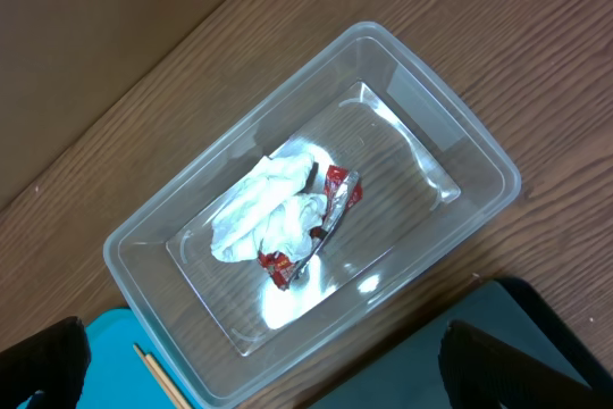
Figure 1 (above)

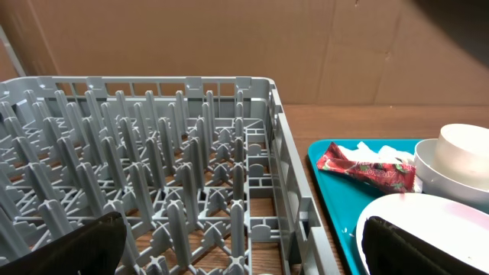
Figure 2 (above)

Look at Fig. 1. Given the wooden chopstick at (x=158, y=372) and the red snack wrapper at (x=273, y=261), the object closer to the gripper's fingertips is the red snack wrapper.
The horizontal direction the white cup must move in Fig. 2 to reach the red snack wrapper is left.
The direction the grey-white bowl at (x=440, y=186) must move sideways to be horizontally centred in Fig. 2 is left.
